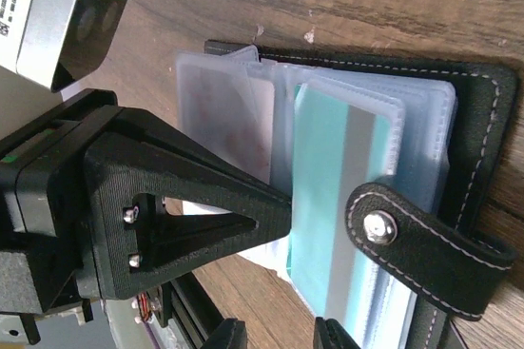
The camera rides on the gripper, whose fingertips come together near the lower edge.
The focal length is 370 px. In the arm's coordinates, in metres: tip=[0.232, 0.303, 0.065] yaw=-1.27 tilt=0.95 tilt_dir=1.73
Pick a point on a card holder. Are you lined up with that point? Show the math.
Card holder: pixel (486, 87)
Spot straight below the gripper: (383, 291)
Offset right in the image ≈ 0.017 m
Offset up in the image ≈ 0.062 m
Image right, in the arm's axes = (cos(yaw), sin(yaw)) = (cos(-1.27), sin(-1.27)) = (0.296, -0.955)
Image up, in the arm's axes = (-sin(yaw), cos(yaw)) = (0.955, 0.296)
Move = offset right · image right + offset up · image up = 0.017 · (0.296, -0.955) + 0.062 · (0.955, 0.296) = (0.064, 0.002) m
Target = tip + move = (0.232, 0.303) + (0.064, 0.002) = (0.296, 0.305) m
Distance to move = √(0.064² + 0.002²) = 0.064 m
Lined up (within 0.02 m)? 0.064 ≥ 0.02, so no
